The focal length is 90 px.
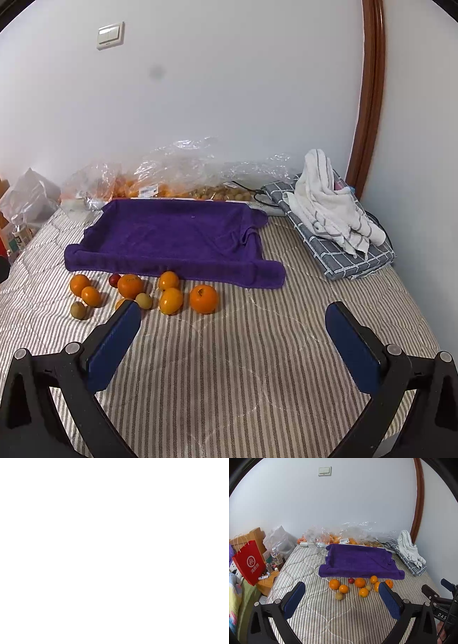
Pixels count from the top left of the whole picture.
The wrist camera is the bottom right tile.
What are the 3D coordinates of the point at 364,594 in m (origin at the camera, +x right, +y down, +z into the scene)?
(0.075, 0.124, 0.269)

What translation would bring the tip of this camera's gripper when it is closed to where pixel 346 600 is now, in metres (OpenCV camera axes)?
(0.016, 0.109, 0.141)

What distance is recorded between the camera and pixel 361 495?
47.8 centimetres

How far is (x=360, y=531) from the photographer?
1.858 ft

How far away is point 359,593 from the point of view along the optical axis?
0.917 feet

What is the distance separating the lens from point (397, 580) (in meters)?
0.35

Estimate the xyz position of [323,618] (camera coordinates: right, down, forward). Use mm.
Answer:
(-55, 180, 212)

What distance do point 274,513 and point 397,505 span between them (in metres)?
1.00

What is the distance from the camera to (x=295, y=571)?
355 mm

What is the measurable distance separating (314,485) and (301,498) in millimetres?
135

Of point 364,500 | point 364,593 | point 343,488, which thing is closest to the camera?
point 364,593

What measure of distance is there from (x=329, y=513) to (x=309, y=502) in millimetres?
169

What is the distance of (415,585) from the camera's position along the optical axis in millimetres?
315

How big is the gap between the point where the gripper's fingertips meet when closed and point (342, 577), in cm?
23.1

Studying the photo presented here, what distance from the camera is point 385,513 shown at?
0.55 m

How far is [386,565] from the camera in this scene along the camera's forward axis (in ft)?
1.37

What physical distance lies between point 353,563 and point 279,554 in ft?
1.51

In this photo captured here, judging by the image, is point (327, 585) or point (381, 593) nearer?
point (381, 593)

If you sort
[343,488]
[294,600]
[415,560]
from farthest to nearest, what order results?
[343,488] → [415,560] → [294,600]

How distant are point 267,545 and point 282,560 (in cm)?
16.5

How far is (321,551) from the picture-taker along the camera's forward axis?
50.0 cm

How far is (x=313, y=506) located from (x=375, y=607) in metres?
0.66

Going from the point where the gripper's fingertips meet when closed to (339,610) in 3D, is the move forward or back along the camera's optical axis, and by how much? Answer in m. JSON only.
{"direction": "forward", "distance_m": 0.109}

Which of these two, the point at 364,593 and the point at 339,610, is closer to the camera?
the point at 339,610

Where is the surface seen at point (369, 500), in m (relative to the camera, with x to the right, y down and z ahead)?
(0.190, -0.390, 0.497)

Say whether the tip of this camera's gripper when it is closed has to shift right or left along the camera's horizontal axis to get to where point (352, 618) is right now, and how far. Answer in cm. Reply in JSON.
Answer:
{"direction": "right", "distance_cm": 3.0}

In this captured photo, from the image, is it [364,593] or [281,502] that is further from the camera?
[281,502]
